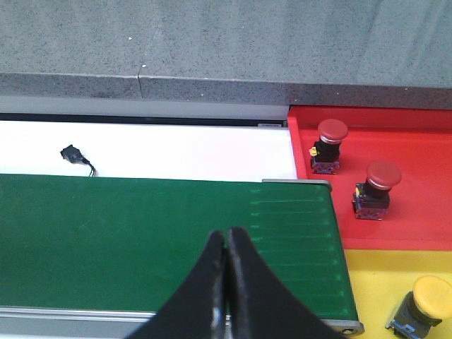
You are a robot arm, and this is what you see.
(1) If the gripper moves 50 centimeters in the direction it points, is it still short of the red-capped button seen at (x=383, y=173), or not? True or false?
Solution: false
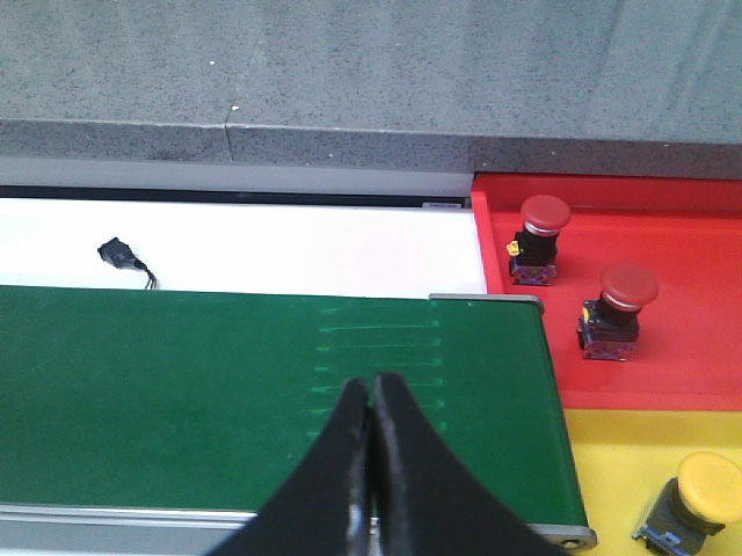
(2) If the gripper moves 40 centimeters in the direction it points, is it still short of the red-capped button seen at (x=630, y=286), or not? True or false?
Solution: false
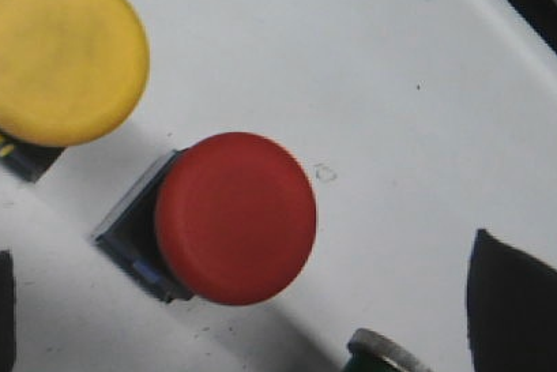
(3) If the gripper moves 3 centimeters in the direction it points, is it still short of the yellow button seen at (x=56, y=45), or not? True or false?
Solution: true
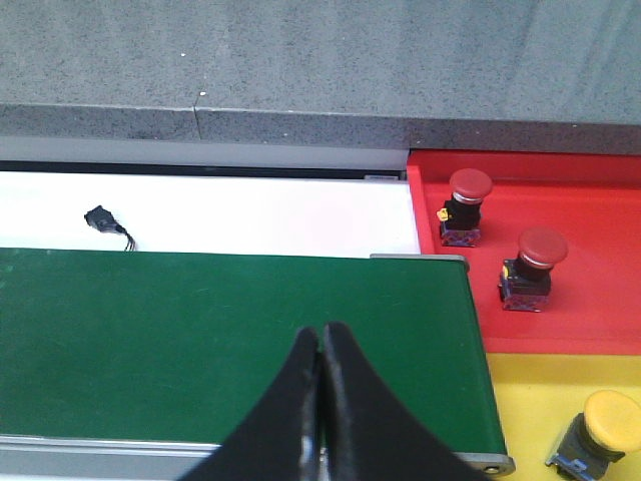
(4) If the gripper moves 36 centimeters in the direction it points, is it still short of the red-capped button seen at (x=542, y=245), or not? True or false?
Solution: false
